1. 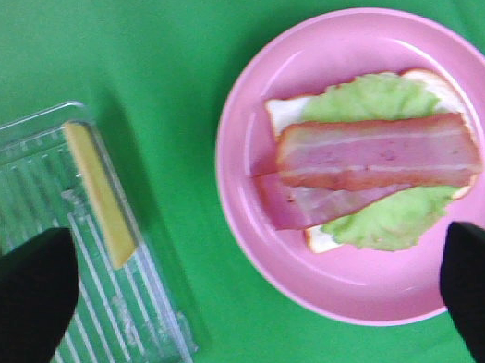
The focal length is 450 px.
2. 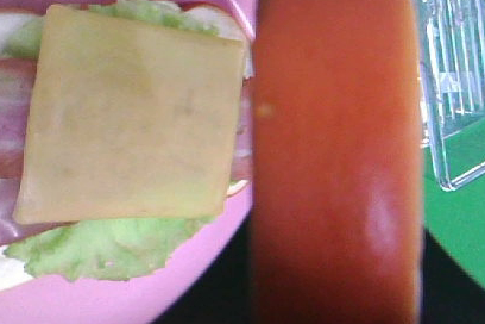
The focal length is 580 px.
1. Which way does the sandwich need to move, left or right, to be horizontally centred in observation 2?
Right.
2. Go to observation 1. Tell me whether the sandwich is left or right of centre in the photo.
Right.
